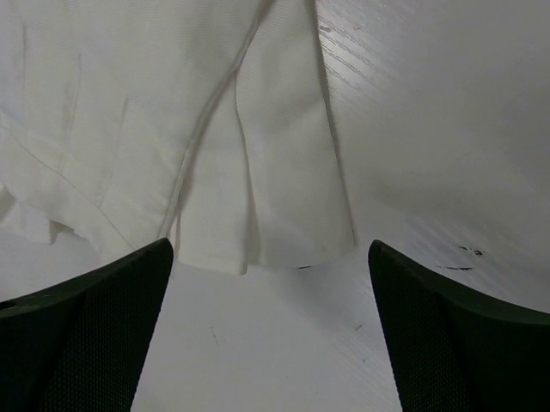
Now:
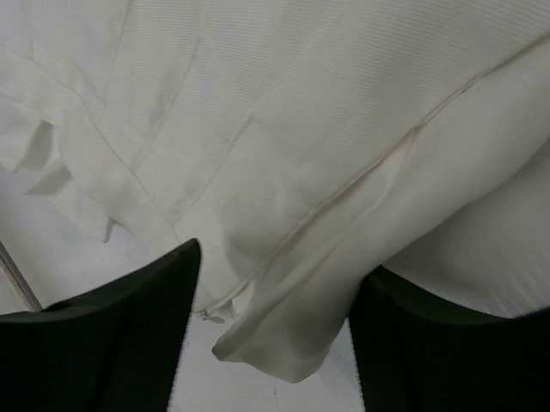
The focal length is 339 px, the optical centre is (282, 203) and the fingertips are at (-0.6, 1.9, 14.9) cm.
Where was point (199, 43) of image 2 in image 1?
[81, 57]
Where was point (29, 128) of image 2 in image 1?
out of view
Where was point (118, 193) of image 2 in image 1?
[52, 195]
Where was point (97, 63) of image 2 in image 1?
[12, 95]
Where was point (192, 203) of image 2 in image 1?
[109, 181]
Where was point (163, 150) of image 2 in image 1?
[77, 147]
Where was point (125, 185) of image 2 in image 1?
[56, 187]
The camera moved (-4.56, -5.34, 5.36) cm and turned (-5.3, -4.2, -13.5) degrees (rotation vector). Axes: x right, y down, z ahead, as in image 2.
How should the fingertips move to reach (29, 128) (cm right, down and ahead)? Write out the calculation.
Match in image 1: out of view, so can't triangulate
Estimated depth: about 24.5 cm
Right of the camera: about -18.6 cm
Down from the camera: about -5.5 cm
From the fingertips = (right, down, depth) - fingertips = (-18.6, -5.5, 24.5) - (-0.6, 1.9, 14.9) = (-18.0, -7.4, 9.6) cm
Between the fingers? no
